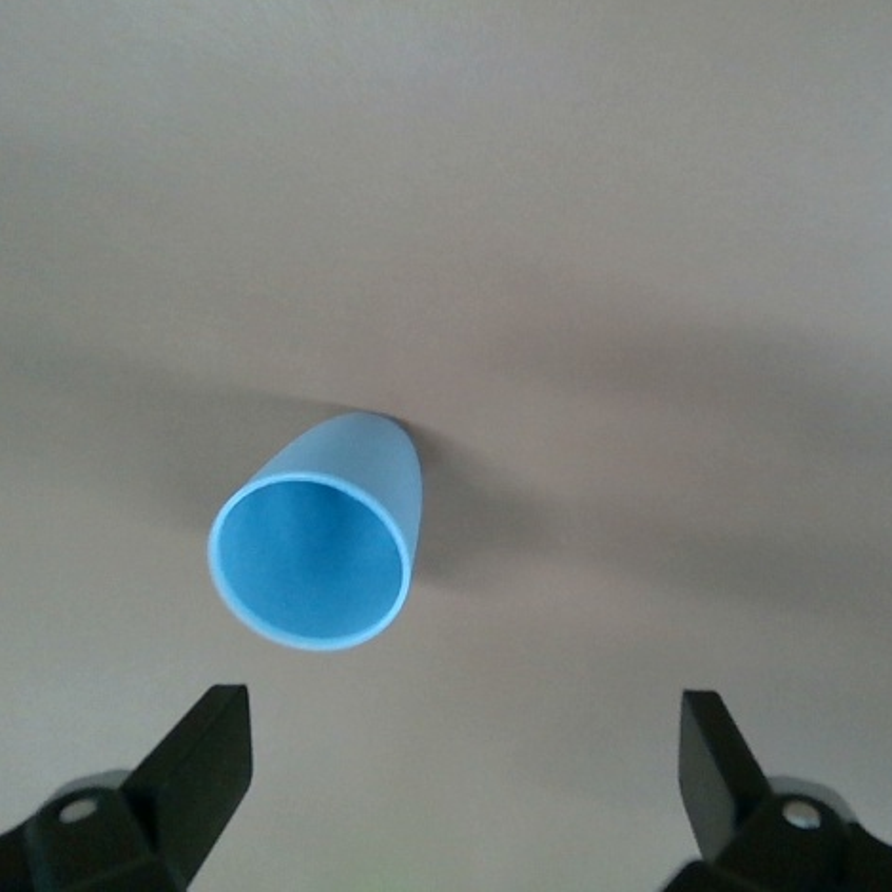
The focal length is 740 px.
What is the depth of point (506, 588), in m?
0.403
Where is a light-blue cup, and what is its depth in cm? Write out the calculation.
Location: (314, 541)
Edges: (245, 621), (417, 460)
Span in pixels = sqrt((417 - 245)^2 + (621 - 460)^2) = 236 px
Actual span ≈ 10.2 cm
Distance from the camera = focal length * actual span / span in pixels = 740 * 10.2 / 236 = 32.0 cm
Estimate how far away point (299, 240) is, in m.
0.338
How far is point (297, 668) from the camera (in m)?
0.427
